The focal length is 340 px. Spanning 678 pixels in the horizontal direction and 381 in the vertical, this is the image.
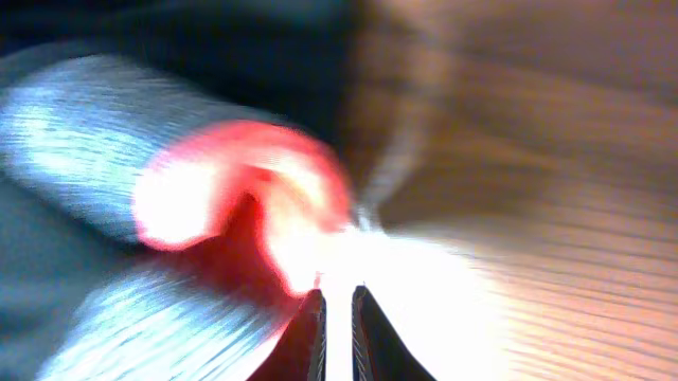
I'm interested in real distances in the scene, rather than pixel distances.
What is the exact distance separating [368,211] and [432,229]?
0.021 m

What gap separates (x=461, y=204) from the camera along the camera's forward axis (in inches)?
4.11

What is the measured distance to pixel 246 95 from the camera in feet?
0.366

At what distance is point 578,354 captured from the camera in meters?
0.105

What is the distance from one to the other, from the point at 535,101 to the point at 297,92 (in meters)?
0.068

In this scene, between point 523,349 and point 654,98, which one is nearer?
point 654,98

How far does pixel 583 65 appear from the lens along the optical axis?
87 millimetres

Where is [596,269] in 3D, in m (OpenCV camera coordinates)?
(0.075, 0.023, 0.098)

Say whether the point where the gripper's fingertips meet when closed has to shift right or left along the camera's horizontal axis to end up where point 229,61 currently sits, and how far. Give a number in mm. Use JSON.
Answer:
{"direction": "left", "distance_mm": 34}

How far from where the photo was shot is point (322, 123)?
10.9 cm

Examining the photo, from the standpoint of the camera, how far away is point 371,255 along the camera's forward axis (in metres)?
0.116

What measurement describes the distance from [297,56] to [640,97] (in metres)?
0.092

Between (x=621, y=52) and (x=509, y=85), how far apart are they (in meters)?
0.026

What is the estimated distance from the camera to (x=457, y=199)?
104mm

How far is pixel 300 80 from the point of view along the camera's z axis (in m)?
0.107

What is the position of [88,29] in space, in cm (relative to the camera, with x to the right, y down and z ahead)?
(-8.6, -5.6, 11.9)

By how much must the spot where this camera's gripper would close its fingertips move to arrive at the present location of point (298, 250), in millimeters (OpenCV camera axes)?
(-11, -17, 6)

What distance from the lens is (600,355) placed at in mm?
104

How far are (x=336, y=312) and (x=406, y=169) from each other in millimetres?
57

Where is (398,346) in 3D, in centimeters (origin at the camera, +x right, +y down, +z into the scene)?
(1.2, 2.9, 6.3)

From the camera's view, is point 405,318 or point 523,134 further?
point 405,318

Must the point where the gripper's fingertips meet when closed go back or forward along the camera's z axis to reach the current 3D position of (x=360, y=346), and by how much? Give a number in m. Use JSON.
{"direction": "back", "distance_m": 0.029}

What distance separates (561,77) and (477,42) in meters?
0.024

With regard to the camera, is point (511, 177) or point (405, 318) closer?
point (511, 177)

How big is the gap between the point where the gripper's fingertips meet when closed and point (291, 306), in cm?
1.3
